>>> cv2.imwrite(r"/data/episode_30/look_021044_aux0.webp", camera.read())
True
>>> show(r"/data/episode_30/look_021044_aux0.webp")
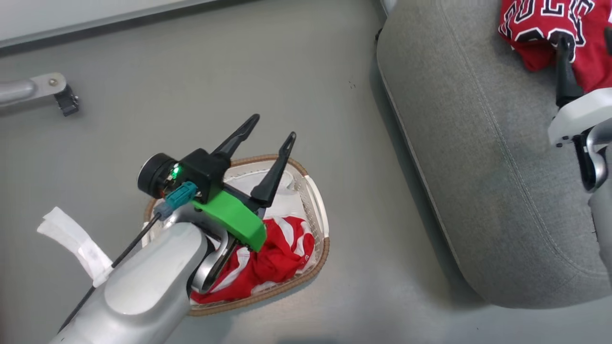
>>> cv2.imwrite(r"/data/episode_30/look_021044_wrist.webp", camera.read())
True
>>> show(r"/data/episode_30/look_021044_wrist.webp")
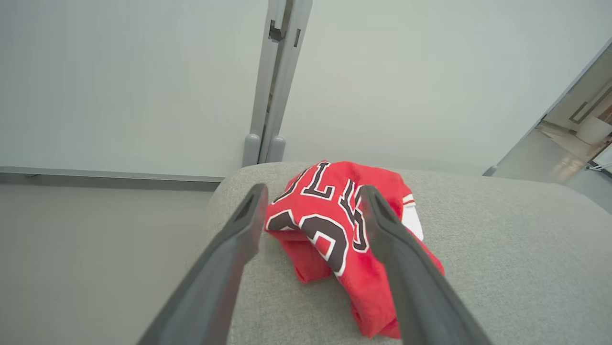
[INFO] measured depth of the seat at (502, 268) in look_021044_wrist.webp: 310 millimetres
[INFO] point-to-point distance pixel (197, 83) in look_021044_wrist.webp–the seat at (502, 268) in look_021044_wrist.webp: 664 millimetres
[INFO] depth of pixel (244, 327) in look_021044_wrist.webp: 222 millimetres
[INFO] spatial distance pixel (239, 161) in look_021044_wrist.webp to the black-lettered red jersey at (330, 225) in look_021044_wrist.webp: 564 millimetres
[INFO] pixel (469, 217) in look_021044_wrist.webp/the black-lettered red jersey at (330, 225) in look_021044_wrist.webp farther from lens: pixel (469, 217) in look_021044_wrist.webp
